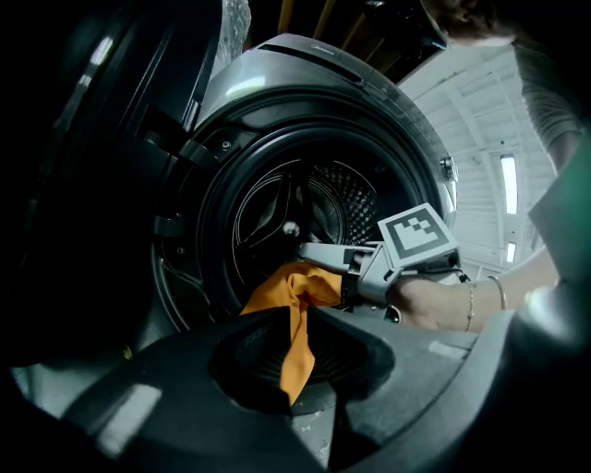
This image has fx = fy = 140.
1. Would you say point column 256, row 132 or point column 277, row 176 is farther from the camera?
Point column 277, row 176
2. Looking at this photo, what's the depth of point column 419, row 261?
10.7 cm
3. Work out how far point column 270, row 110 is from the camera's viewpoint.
13.5 cm
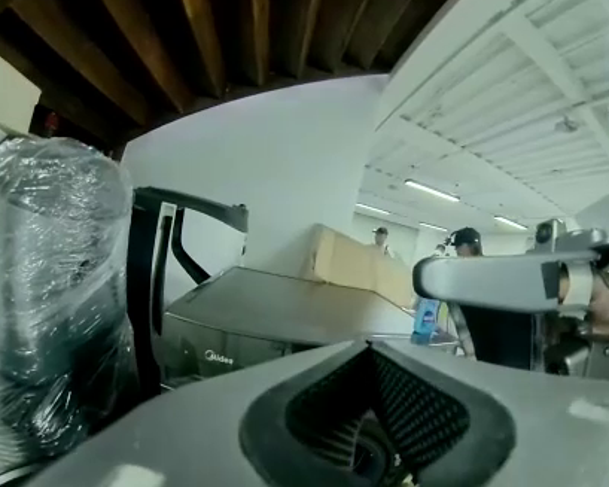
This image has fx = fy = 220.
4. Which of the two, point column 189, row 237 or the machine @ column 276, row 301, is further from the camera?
Point column 189, row 237
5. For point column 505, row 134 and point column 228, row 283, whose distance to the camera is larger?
Point column 505, row 134
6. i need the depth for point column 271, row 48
112.8 cm
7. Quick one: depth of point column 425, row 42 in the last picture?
93.5 cm
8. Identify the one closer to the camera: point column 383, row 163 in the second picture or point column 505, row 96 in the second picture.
Point column 505, row 96 in the second picture
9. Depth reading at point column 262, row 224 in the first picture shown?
58.3 cm
